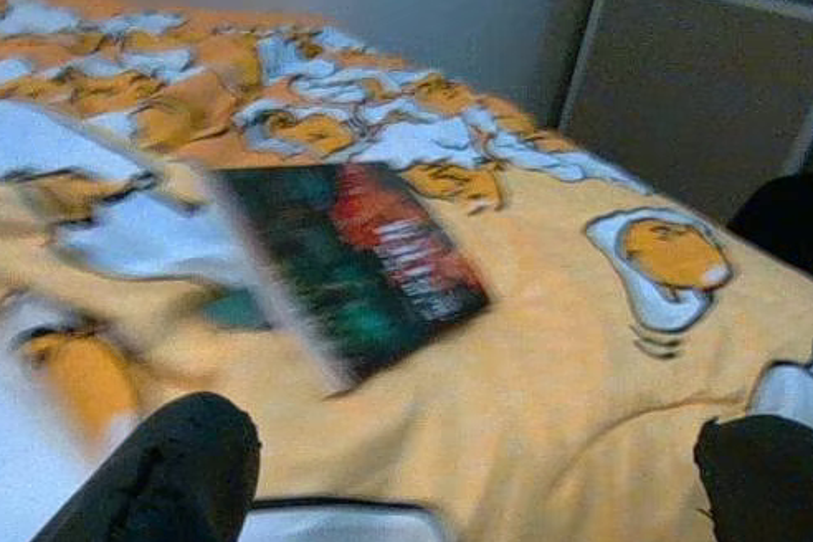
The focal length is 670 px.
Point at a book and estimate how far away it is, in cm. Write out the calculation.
Pixel: (356, 268)
Edges: (296, 167), (407, 352)
Span in pixels = sqrt((407 - 296)**2 + (352 - 167)**2) = 216 px
True span ~ 13.2 cm
Depth = focal length * true span / span in pixels = 670 * 13.2 / 216 = 40.9 cm
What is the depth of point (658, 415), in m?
0.462
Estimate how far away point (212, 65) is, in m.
0.892
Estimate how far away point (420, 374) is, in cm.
38.4
